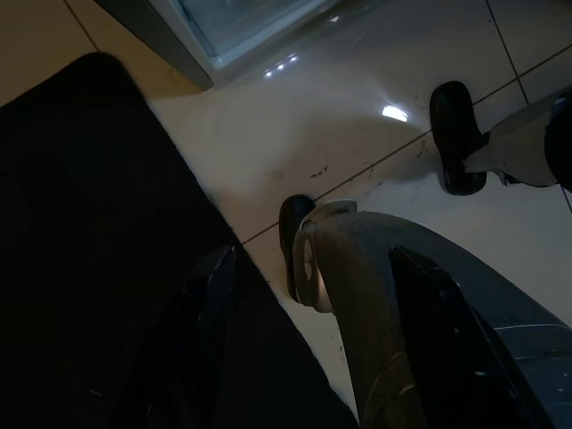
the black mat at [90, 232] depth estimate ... 0.596 m
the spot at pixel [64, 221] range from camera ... 0.590 m
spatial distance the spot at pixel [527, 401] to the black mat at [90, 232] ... 0.648 m
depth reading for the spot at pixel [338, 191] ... 0.617 m
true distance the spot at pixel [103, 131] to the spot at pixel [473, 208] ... 0.640 m
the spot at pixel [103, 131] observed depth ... 0.570 m
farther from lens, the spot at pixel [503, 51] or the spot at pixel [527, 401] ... the spot at pixel [503, 51]
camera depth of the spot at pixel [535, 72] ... 0.598 m
